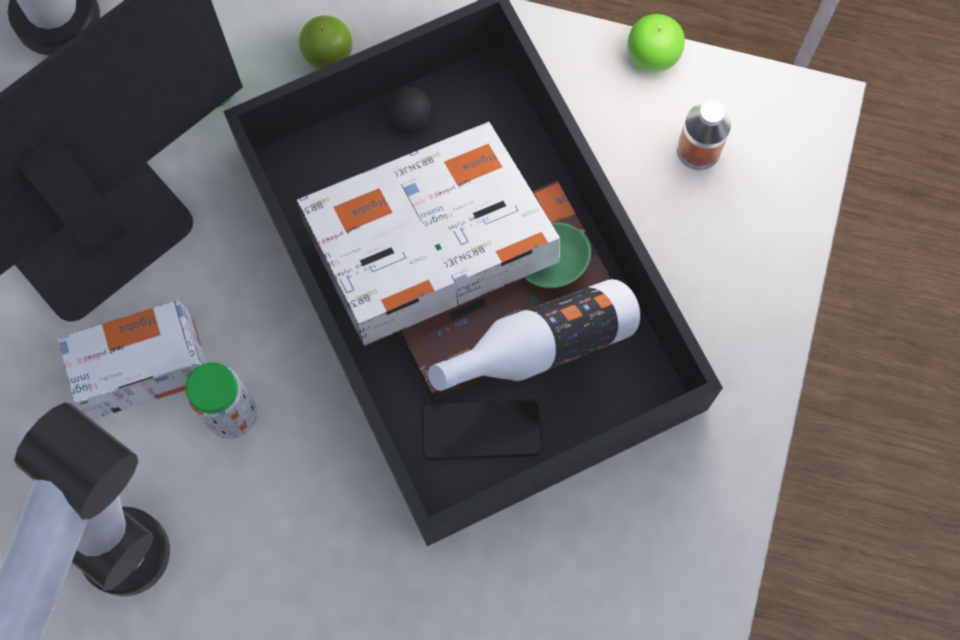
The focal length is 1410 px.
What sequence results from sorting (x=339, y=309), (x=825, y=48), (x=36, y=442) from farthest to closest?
(x=825, y=48)
(x=339, y=309)
(x=36, y=442)

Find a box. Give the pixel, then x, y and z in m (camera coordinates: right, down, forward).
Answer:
(428, 232), at (-0.064, -0.109, 1.754)

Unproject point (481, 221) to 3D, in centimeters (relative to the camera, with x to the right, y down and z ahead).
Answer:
(0.2, -12.3, 175.9)

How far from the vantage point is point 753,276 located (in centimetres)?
186.6

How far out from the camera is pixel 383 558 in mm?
1760

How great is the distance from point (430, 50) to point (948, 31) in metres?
1.397

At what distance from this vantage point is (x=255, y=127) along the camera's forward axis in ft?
6.083

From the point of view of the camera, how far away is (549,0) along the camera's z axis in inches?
112.17

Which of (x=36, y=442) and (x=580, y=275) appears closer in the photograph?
(x=36, y=442)

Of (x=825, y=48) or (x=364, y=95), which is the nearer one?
(x=364, y=95)

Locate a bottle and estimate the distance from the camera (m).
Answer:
(703, 135), 1.820 m

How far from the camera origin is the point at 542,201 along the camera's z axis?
1.840m

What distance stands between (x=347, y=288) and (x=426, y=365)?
0.478ft

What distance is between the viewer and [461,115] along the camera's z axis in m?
1.929

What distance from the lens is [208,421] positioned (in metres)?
1.705

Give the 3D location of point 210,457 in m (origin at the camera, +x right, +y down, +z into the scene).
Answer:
(-0.344, 0.175, 1.797)

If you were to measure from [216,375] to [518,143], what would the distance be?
0.536 meters

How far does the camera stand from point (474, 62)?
195.2 centimetres

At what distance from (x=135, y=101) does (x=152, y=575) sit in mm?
575
